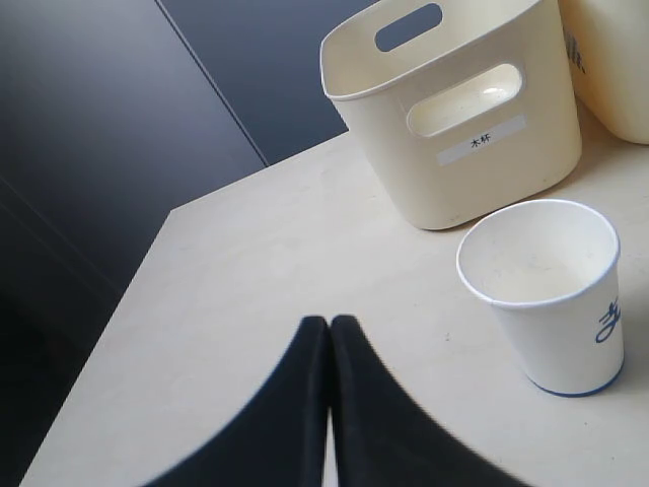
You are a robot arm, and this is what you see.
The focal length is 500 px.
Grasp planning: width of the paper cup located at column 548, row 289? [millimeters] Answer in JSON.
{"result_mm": 69}
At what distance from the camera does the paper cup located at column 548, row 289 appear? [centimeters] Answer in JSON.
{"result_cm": 30.1}
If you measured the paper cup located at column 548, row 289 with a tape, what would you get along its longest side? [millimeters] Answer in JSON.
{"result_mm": 109}
